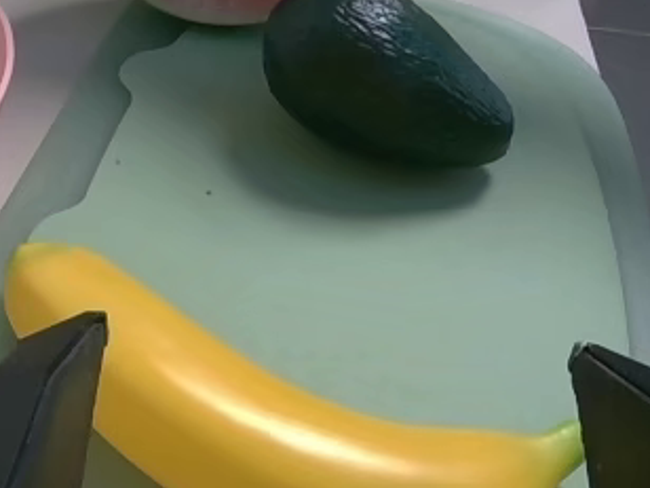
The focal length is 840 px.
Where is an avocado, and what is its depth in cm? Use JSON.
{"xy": [366, 68], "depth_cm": 27.4}
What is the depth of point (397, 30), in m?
0.276
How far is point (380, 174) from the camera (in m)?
0.302
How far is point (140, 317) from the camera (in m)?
0.196
